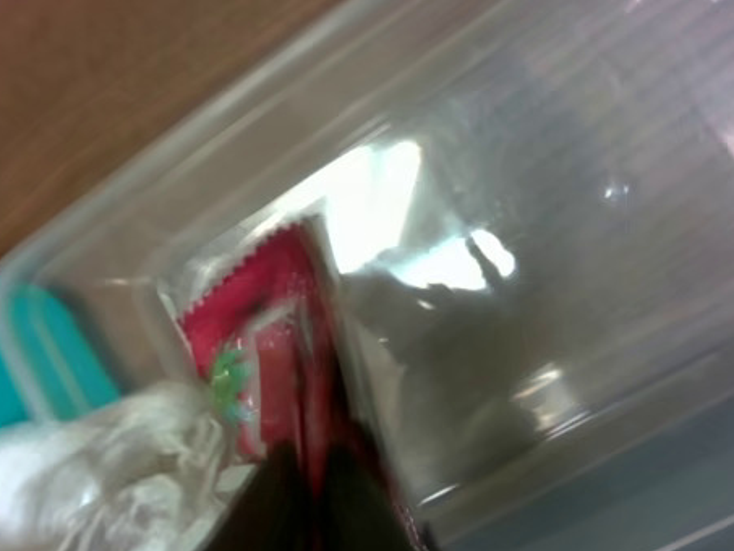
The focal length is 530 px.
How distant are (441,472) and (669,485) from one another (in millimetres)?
98

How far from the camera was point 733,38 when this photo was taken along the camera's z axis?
23.5 centimetres

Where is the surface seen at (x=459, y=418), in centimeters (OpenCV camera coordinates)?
(4.2, 6.7, 25.0)

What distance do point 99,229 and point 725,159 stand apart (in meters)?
0.296

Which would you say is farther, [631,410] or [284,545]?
[631,410]

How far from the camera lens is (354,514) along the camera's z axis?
0.218ft

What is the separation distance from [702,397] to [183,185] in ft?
0.849

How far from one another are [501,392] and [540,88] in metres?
0.137

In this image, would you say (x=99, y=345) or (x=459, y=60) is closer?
(x=459, y=60)

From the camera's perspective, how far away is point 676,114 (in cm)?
23.8

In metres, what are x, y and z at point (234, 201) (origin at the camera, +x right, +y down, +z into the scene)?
(-0.066, -0.037, 0.256)

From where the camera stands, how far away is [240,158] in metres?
0.258

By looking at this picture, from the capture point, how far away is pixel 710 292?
0.787 ft

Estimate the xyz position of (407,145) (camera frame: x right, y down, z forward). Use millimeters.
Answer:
(18, -61, 248)

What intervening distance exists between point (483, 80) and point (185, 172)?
0.493 ft

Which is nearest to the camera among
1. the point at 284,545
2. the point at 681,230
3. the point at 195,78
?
the point at 284,545

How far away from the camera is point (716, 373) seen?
0.793 feet

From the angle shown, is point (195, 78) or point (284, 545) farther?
point (195, 78)

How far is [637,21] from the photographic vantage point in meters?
0.236

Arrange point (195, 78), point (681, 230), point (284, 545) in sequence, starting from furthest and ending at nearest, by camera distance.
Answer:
1. point (195, 78)
2. point (681, 230)
3. point (284, 545)

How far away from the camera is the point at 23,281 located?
0.260 metres

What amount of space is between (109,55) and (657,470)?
0.335 meters

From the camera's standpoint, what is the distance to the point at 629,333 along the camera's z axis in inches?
9.48
